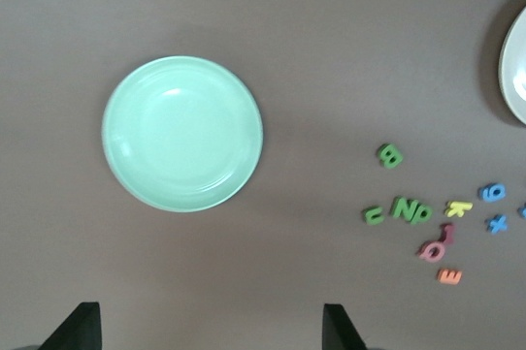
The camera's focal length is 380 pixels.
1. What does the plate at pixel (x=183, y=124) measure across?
0.202 meters.
